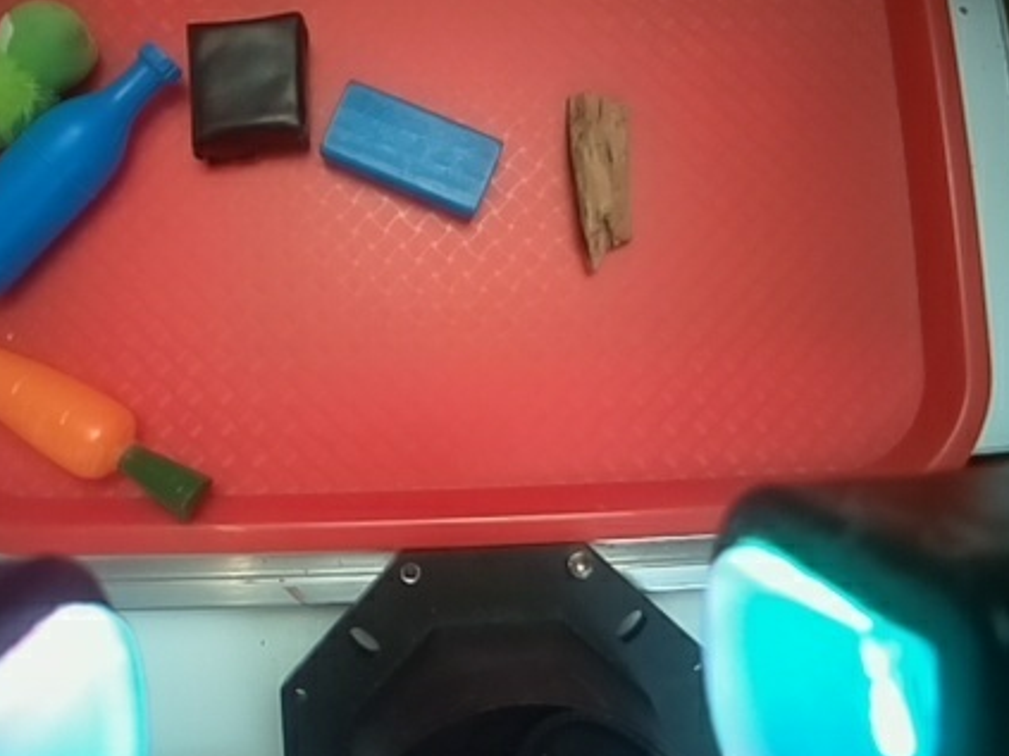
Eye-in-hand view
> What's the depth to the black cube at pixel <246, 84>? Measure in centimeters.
27.8 centimeters
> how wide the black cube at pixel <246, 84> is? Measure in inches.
1.6 inches
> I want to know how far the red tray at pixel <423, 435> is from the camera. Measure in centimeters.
28.8 centimeters
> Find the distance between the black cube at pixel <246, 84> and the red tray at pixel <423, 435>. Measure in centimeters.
14.1 centimeters
